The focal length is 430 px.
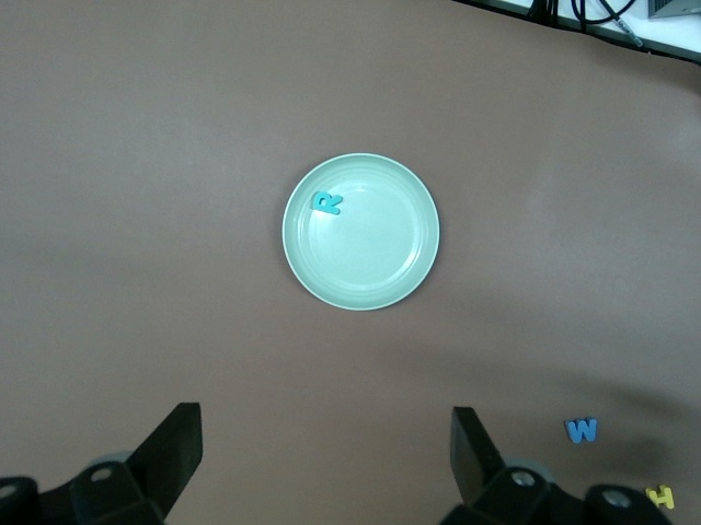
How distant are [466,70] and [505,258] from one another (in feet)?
0.829

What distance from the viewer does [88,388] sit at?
584 millimetres

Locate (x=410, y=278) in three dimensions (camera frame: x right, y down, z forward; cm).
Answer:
(7.3, 1.5, 55.2)

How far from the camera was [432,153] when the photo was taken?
559 millimetres

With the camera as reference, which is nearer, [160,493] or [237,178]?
[160,493]

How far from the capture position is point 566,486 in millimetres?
593

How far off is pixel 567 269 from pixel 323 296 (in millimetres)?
330

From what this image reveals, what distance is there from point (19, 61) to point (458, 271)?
641 mm

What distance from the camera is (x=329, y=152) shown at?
559 mm

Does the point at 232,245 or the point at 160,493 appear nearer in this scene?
the point at 160,493

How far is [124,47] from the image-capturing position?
1.808 feet

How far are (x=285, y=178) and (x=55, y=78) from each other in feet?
1.083

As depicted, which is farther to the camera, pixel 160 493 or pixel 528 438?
pixel 528 438

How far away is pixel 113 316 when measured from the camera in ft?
1.892

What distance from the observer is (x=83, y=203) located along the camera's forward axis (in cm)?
56.6

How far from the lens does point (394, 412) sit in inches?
23.02

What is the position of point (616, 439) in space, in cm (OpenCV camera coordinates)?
(36.6, 24.1, 58.7)

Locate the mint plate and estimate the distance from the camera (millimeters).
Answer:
(378,252), 562 millimeters
